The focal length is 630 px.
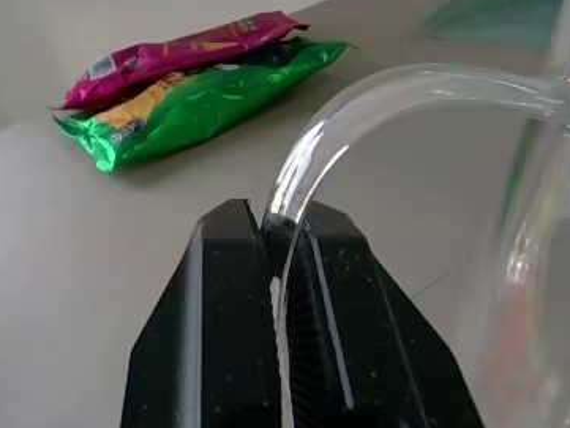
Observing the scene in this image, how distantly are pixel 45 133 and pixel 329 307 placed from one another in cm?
45.1

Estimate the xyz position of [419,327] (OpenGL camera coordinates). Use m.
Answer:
(0.015, -0.013, -0.073)

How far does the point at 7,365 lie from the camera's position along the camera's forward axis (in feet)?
0.82

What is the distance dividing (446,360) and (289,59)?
0.40m

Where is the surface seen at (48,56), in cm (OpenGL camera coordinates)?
(-25.6, 17.1, -64.2)

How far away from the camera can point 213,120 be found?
409 millimetres

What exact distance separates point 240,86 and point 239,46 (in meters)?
0.05

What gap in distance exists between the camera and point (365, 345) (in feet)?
0.22

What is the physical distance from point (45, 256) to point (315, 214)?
0.27m

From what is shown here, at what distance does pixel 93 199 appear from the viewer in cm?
36.5

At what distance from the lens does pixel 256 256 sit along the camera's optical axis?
0.08 m

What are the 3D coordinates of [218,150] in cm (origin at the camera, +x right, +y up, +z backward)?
(-4.2, 4.0, -39.3)

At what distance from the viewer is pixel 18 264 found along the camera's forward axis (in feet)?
1.04

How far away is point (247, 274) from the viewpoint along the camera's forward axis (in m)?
0.07

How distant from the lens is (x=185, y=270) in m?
0.08

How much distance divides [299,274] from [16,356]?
21.4 centimetres

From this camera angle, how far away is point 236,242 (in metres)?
0.08
